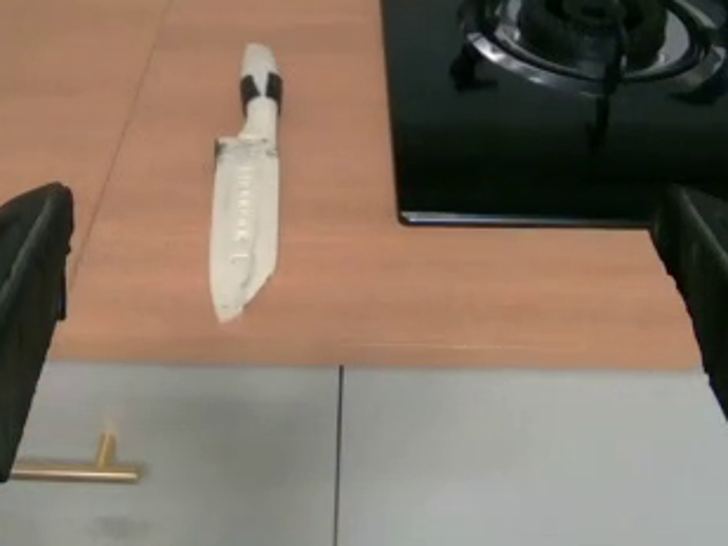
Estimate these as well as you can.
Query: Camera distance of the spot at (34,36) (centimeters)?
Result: ~61.9 centimetres
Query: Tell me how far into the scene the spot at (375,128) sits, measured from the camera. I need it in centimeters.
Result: ~54.9 centimetres
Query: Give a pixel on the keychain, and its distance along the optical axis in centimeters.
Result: I'd need a view that shows the keychain, and this one doesn't.
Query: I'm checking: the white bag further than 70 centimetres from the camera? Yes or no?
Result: This image doesn't seem to have a white bag in it.
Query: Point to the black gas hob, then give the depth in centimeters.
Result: (691,71), 60.5 centimetres
